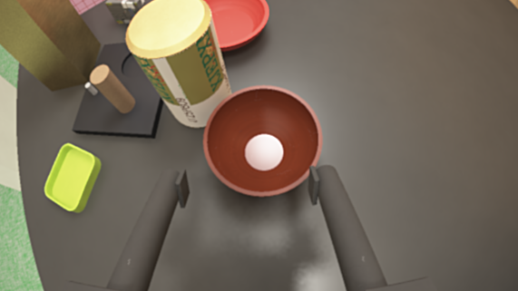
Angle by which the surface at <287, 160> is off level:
38°
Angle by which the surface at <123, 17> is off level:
90°
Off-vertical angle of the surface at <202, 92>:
0°
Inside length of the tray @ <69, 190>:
6cm
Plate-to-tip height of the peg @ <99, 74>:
6cm
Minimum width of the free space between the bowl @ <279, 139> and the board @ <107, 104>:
7cm
